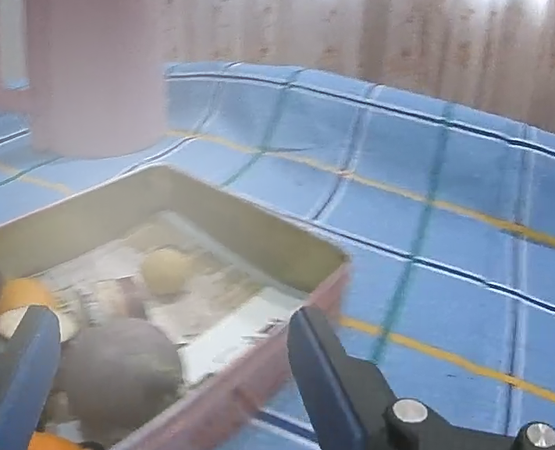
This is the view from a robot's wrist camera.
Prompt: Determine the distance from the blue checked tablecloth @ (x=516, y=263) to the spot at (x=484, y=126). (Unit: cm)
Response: 13.5 centimeters.

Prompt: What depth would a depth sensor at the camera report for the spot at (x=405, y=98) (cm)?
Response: 43.1 centimeters.

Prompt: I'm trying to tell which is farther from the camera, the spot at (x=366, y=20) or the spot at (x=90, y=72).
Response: The spot at (x=366, y=20).

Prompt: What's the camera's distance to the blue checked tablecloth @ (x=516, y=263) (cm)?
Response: 32.0 centimeters.

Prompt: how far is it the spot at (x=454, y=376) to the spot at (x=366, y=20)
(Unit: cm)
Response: 129.6 centimeters.

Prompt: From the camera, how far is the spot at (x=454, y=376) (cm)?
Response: 23.3 centimeters.

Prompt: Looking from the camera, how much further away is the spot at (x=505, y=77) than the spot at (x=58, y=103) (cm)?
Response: 143.5 centimeters.

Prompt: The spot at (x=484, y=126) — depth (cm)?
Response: 39.5 centimeters.

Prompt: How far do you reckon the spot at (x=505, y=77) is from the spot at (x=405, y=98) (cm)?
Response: 170.4 centimeters.

